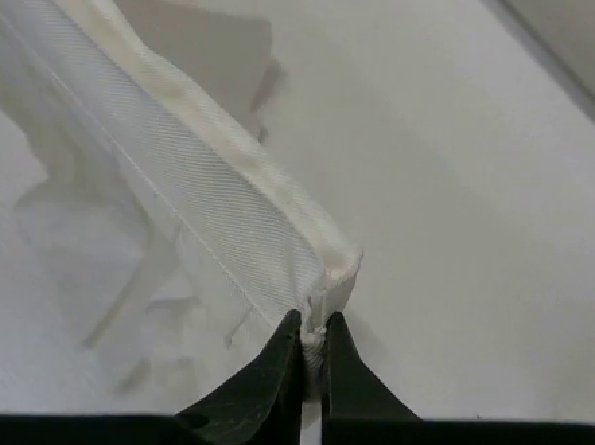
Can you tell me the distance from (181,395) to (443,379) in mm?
224

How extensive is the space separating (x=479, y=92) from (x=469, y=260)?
0.559 ft

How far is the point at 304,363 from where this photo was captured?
10.1cm

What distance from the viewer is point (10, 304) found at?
441mm

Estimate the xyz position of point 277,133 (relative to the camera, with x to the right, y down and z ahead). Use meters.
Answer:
(-0.017, -0.081, 0.492)

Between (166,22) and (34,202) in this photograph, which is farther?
(166,22)

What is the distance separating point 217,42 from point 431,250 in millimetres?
278

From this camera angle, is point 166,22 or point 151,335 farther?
point 166,22

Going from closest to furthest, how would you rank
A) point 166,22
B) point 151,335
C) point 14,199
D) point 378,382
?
point 378,382 < point 151,335 < point 14,199 < point 166,22

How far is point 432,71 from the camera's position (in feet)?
1.703

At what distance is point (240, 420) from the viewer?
0.074m

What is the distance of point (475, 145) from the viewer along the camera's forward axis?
505mm

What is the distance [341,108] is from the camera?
503 mm

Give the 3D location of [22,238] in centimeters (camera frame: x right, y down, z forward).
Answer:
(-22.7, 1.4, 45.4)

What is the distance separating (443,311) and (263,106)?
249mm

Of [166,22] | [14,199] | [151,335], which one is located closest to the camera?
[151,335]

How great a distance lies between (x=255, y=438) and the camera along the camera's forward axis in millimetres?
64

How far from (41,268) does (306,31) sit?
0.320 m

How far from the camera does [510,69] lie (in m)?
0.527

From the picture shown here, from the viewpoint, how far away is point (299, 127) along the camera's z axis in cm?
49.5

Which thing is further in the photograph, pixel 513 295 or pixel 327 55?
pixel 327 55

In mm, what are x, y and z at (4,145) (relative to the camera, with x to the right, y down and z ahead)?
(-249, -65, 472)

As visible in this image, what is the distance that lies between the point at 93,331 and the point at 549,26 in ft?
1.651
